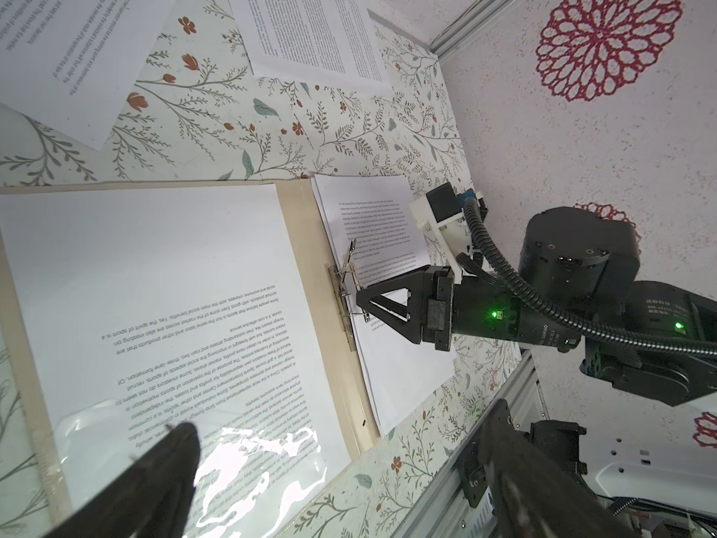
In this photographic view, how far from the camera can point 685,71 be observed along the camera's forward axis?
1.727 feet

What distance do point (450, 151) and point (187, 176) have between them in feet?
1.86

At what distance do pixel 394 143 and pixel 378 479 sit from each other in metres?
0.47

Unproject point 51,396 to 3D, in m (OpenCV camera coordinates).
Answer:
(-0.198, 0.077, 0.185)

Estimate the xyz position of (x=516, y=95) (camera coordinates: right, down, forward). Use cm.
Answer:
(35.5, -36.7, 69.1)

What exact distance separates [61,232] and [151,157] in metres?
0.09

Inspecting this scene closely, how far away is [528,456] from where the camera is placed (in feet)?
0.26

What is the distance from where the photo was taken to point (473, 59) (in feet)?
2.41

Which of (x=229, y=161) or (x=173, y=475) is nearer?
(x=173, y=475)

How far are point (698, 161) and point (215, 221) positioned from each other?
76.8 centimetres

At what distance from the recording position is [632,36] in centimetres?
55.8

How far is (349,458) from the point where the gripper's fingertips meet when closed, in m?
0.28

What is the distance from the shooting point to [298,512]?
0.932ft

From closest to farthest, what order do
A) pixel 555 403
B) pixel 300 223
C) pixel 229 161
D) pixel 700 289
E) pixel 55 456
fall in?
pixel 55 456, pixel 229 161, pixel 300 223, pixel 700 289, pixel 555 403

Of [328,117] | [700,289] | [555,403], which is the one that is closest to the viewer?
[328,117]

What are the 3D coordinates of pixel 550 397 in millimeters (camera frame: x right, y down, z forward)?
(466, 292, 752)

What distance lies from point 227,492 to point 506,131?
2.655 ft

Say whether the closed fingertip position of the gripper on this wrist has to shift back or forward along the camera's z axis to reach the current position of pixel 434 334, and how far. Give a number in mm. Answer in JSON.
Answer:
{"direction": "forward", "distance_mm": 199}

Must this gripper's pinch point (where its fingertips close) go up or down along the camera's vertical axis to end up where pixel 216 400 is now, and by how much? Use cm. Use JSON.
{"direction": "down", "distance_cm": 5.4}

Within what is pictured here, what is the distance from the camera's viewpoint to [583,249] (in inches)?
8.39

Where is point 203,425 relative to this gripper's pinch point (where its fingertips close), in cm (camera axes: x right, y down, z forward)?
(-12.3, 7.0, 14.8)

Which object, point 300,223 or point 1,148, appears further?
point 300,223

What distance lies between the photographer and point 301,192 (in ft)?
1.18

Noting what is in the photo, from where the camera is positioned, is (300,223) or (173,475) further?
(300,223)

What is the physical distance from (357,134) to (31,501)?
47.2 cm

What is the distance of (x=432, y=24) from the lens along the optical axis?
2.288 feet

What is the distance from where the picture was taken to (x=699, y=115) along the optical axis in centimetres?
52.5
